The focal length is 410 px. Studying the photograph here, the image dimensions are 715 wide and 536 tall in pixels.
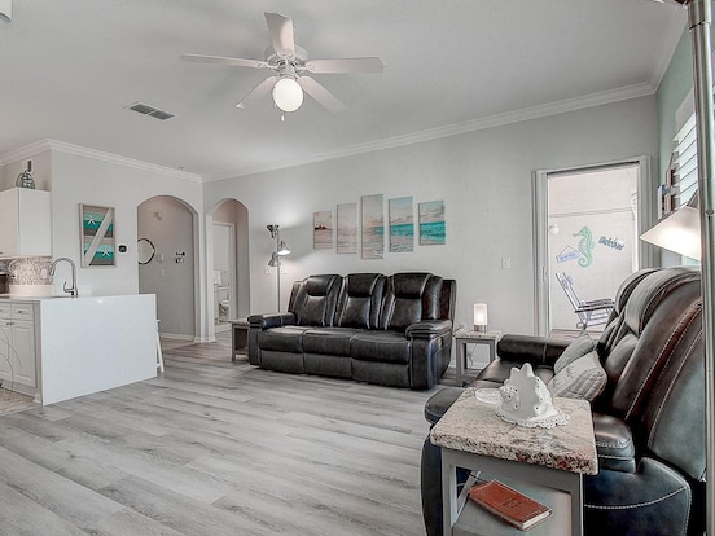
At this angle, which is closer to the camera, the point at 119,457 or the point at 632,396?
the point at 632,396

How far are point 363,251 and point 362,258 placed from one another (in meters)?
0.08

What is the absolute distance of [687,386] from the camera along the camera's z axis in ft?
3.89

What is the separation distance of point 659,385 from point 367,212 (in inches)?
161

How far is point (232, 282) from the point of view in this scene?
7842 millimetres

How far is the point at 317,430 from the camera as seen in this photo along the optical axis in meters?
2.86

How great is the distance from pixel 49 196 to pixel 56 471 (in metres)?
3.73

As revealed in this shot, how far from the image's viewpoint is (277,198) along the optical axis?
5899 millimetres

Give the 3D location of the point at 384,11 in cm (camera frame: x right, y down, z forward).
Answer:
(16, -156, 250)

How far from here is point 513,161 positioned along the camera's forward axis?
13.8 feet

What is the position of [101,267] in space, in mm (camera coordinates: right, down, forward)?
(-3334, -6, 5336)

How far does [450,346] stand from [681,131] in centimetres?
256

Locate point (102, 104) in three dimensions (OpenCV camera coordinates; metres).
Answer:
(-2.36, -1.52, 3.81)

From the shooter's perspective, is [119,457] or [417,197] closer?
[119,457]

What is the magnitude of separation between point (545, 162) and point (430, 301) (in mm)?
1801

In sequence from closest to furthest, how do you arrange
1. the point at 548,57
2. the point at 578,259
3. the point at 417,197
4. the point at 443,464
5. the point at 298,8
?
the point at 443,464 < the point at 298,8 < the point at 548,57 < the point at 417,197 < the point at 578,259

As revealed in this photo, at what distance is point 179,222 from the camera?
23.2 ft

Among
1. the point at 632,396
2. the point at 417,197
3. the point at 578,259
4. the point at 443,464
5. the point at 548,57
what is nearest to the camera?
the point at 443,464

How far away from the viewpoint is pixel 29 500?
2039 mm

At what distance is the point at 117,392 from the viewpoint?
12.9 ft

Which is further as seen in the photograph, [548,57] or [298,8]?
[548,57]

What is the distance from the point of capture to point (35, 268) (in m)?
5.07

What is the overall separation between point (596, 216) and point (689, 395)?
6.97m
